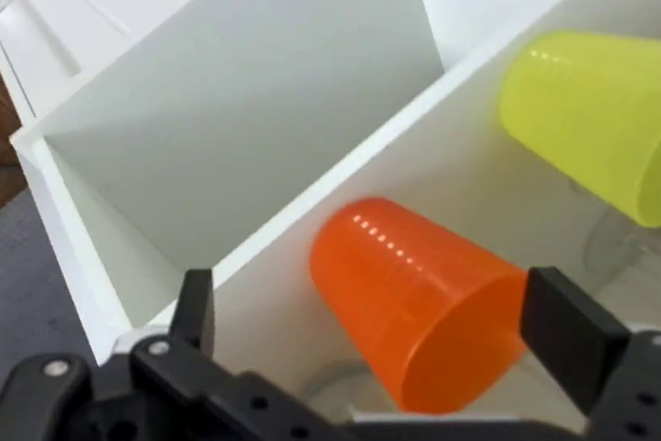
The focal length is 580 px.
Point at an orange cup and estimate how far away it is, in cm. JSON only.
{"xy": [419, 292], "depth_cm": 21.7}
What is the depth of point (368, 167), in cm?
27.4
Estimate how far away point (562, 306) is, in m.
0.140
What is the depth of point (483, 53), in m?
0.281
